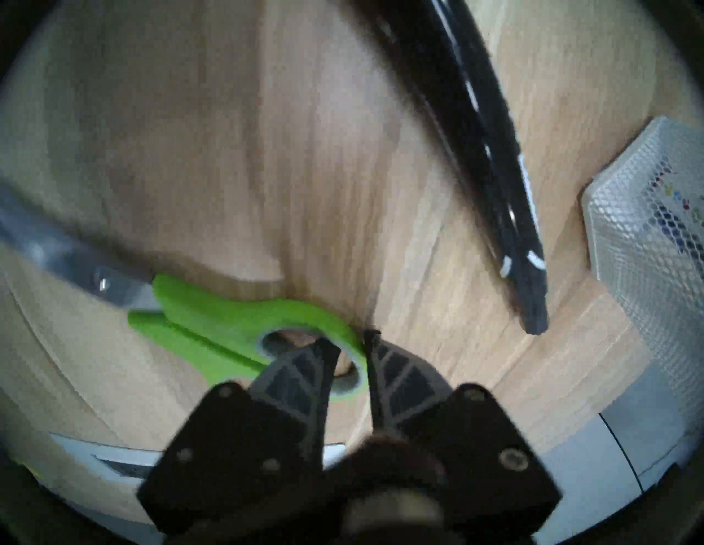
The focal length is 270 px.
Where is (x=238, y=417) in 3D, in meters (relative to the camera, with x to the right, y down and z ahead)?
(-0.028, 0.038, 0.063)

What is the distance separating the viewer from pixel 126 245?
74 mm

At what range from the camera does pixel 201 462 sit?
4.9 centimetres

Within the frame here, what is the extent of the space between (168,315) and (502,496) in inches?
4.24

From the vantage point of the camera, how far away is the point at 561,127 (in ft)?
0.262

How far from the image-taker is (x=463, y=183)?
79 millimetres

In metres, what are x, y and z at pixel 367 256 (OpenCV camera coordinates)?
(0.007, -0.003, 0.096)

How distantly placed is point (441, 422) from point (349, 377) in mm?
74

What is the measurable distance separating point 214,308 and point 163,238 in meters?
0.028

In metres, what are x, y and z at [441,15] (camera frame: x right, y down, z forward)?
(0.019, -0.053, 0.047)

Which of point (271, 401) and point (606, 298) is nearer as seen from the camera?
point (271, 401)

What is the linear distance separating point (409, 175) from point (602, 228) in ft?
0.288

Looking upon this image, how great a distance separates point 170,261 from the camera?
81mm

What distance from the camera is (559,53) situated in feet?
0.211

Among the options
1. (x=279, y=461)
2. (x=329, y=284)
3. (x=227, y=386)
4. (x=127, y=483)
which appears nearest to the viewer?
(x=279, y=461)

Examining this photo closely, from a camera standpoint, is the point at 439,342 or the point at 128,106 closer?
the point at 128,106

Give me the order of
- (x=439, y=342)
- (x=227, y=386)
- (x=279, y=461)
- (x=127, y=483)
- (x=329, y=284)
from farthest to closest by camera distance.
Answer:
(x=127, y=483) > (x=439, y=342) > (x=329, y=284) > (x=227, y=386) > (x=279, y=461)

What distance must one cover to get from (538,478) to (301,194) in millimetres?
90

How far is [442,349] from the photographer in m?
0.143

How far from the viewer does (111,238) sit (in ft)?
0.236

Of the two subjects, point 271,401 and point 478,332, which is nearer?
point 271,401

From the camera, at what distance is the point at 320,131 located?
6.9cm

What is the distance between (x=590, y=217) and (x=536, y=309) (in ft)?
0.149
